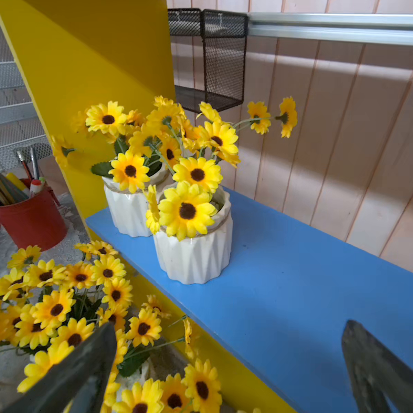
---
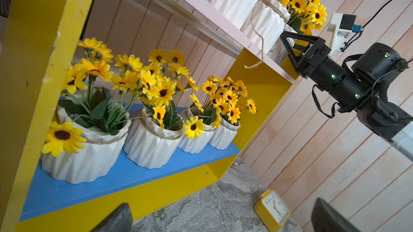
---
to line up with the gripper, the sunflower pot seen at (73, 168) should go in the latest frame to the right.
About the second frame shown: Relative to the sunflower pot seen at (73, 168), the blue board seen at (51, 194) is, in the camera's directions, 1.8 cm to the left, 2.7 cm down and 0.9 cm back.
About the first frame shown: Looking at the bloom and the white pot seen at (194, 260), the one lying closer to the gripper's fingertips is the bloom.
